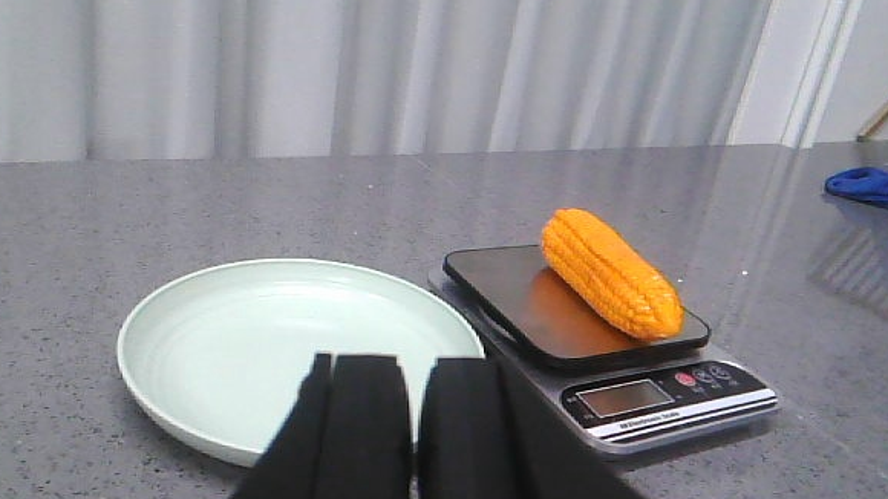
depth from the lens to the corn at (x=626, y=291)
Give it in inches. approx. 17.9 inches
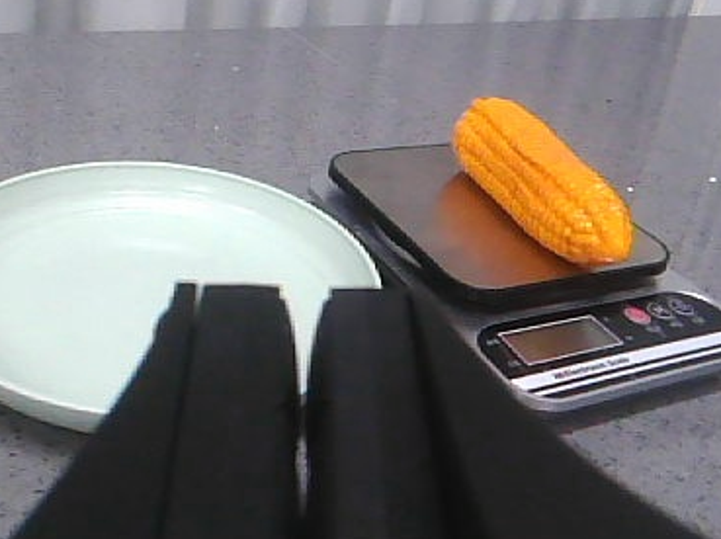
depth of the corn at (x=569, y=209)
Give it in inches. approx. 17.7 inches
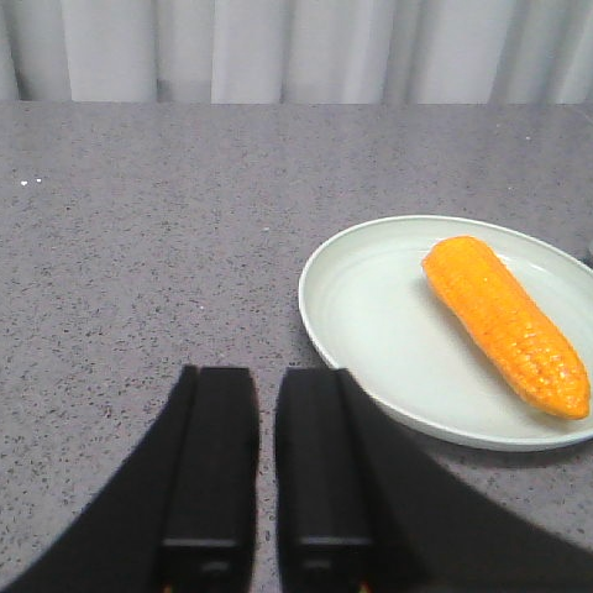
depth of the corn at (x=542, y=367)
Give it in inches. approx. 12.0 inches
